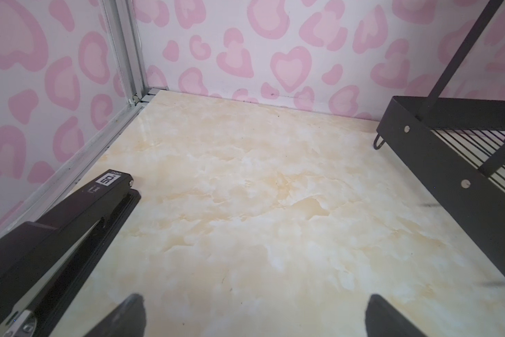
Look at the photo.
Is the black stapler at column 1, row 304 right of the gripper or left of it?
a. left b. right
a. left
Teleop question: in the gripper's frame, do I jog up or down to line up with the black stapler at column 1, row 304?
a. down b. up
a. down
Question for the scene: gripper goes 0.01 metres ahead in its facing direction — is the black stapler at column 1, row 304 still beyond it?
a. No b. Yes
b. Yes
